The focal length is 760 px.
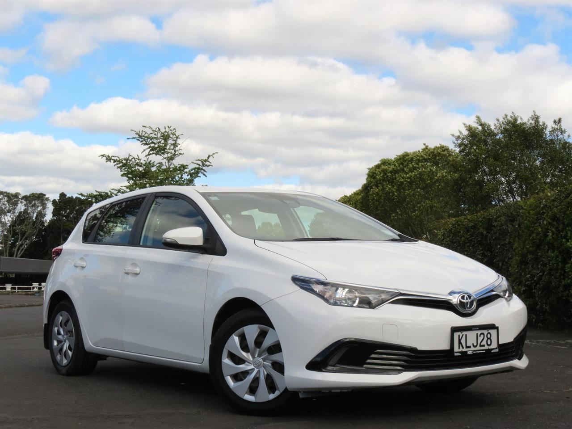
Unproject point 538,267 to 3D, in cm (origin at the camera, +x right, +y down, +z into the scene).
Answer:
(349, 74, 1051)

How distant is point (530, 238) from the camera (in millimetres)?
10695

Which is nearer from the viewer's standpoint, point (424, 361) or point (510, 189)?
point (424, 361)

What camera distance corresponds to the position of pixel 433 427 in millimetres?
4691

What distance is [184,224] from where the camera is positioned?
6.16 metres

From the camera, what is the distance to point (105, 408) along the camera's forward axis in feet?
18.4

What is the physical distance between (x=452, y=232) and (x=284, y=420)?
10.0 metres

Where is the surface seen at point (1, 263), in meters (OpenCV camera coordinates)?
(-26.03, 4.52, 69.56)

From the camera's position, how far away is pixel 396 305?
15.4ft

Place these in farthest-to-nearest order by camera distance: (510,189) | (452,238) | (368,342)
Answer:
(510,189), (452,238), (368,342)

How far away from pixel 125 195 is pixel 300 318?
324cm

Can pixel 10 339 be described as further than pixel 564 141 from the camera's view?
No

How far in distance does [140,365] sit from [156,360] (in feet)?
7.42

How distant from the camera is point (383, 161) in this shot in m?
55.7

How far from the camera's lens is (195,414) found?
5.28 metres

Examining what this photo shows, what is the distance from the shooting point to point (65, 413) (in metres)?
5.45

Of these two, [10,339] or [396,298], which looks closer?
[396,298]

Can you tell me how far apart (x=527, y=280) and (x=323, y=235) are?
591cm

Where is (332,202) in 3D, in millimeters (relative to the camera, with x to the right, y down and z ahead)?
(426, -108, 6941)

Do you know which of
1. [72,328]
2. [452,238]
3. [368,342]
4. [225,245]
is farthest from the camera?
[452,238]

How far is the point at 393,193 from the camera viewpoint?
2108 inches

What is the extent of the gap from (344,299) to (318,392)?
2.09 ft

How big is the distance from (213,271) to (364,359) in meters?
1.38
